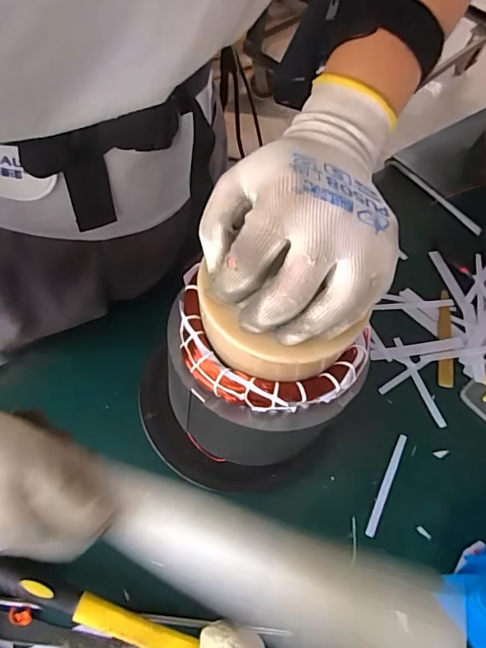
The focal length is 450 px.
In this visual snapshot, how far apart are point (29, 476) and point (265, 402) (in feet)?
0.49

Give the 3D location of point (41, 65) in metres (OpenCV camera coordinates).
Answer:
(-0.087, -0.111, 0.190)

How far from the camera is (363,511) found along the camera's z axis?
435mm

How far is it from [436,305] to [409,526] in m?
0.27

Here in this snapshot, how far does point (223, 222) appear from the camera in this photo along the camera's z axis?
25.6 centimetres

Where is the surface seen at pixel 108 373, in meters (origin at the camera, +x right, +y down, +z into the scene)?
(-0.143, 0.053, 0.459)

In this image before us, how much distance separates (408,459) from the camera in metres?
0.47

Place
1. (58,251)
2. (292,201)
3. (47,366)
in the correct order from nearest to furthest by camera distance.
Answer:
(292,201) < (58,251) < (47,366)

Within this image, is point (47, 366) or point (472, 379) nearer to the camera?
point (47, 366)

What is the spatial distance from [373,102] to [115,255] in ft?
0.75

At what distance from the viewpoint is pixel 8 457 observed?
8.62 inches

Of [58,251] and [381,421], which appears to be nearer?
[58,251]

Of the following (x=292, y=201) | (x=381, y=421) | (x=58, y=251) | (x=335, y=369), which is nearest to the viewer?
(x=292, y=201)

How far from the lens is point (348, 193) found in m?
0.24

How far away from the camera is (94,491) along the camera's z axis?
0.777ft

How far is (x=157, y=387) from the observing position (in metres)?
0.45

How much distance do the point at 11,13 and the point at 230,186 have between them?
128 mm

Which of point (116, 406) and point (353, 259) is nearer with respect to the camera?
point (353, 259)

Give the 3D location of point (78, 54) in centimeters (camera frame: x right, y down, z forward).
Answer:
(-7.2, -11.8, 19.5)

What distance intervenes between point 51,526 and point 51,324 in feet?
0.82

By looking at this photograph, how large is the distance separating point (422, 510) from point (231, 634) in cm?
22.6

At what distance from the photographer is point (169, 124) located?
1.026 feet

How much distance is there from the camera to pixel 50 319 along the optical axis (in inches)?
16.59
